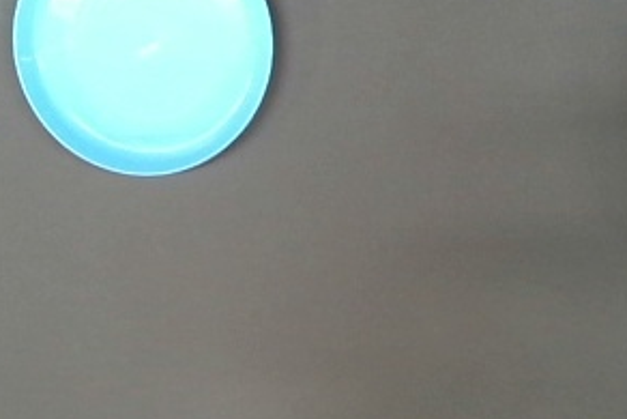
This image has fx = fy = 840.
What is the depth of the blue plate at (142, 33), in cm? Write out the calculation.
Real size ≈ 18.5 cm
Edge pixels: (13, 41), (271, 41)
Size in pixels = 271 − 13 = 258 px
Distance from the camera = focal length × real size / size in pixels = 840 × 18.5 / 258 = 60.2 cm
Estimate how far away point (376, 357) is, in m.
0.633
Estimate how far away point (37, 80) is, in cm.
60.2
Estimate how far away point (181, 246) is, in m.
0.628
